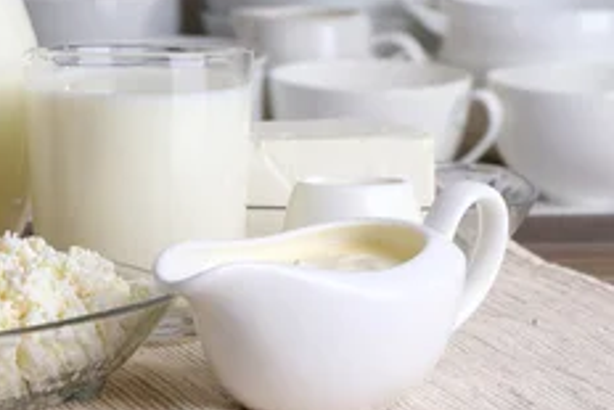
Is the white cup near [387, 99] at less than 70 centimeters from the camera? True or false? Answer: False.
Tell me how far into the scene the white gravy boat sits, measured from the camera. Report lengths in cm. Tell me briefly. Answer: The camera is 117.7 centimeters from the white gravy boat.
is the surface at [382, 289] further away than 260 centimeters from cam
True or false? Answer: False.
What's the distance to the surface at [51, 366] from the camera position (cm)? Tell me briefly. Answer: I'd estimate 119.4 centimeters.
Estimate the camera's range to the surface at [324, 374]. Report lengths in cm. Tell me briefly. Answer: 118.7 centimeters.
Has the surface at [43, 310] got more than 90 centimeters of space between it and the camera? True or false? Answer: True.
